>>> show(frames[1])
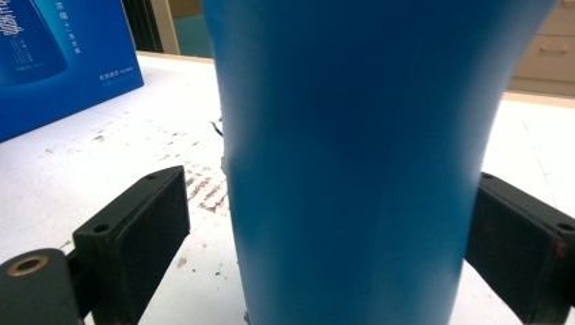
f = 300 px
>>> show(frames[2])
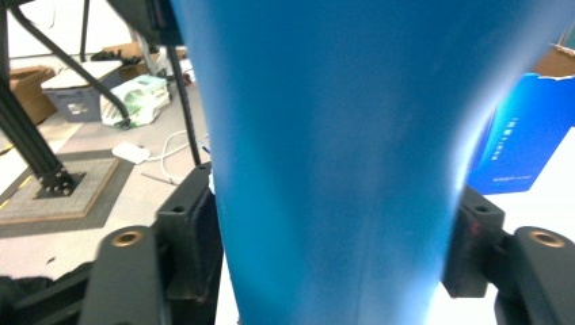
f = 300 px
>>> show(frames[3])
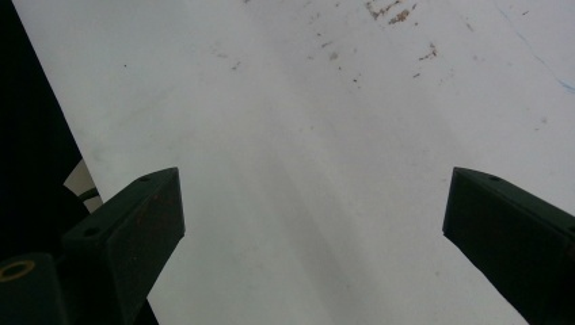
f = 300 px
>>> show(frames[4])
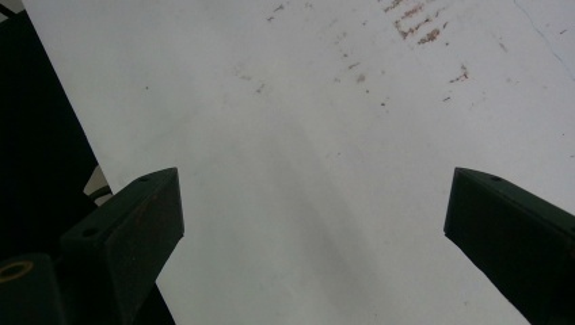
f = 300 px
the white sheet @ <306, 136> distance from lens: 196mm
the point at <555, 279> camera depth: 62mm
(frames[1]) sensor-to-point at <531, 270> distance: 64mm
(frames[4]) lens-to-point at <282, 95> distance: 200mm
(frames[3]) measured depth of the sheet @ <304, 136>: 196mm
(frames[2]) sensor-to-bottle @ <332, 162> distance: 44mm
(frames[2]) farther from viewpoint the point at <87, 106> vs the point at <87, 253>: the point at <87, 106>
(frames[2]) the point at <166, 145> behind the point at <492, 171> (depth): 1379mm
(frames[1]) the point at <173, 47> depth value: 2581mm
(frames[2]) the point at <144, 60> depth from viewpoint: 2352mm
